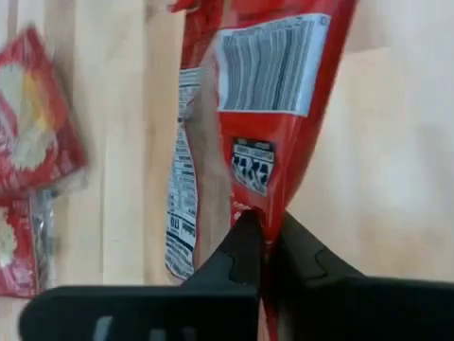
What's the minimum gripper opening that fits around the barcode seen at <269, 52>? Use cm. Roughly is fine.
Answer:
3 centimetres
